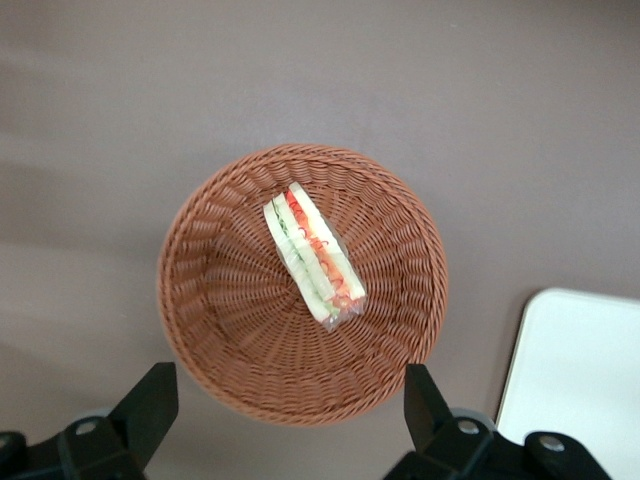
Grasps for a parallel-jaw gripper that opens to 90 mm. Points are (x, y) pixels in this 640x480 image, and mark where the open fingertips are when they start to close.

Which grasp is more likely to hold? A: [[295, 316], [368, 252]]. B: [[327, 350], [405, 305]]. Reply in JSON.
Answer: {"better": "A", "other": "misses"}

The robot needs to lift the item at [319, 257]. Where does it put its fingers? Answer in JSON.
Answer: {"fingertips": [[286, 287], [356, 250]]}

